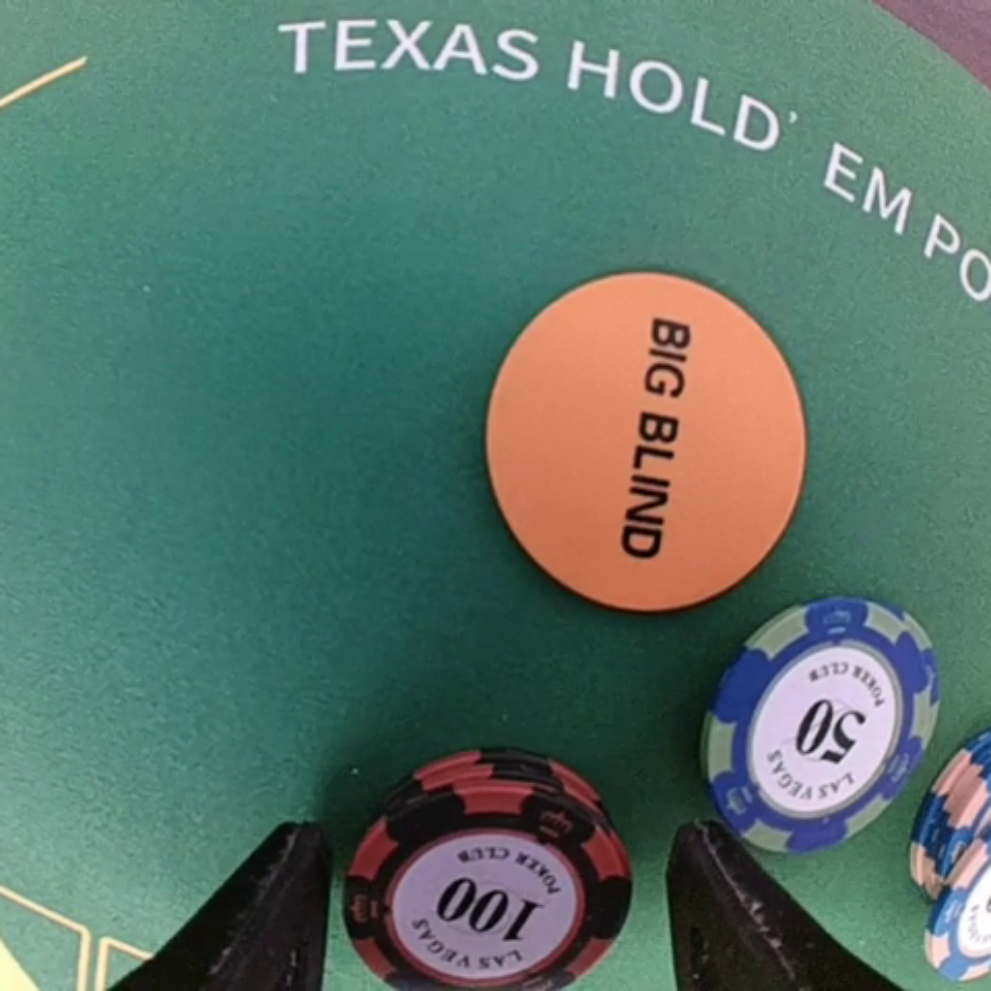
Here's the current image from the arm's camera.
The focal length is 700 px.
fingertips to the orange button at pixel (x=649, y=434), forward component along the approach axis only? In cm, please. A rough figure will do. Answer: 3 cm
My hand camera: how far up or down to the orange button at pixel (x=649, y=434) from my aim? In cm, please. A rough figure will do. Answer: up: 5 cm
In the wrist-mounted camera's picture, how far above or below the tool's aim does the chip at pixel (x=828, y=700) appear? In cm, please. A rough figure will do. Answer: up: 2 cm
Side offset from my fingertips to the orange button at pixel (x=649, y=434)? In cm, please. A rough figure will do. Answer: right: 2 cm
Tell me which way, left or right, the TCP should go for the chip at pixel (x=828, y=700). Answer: right
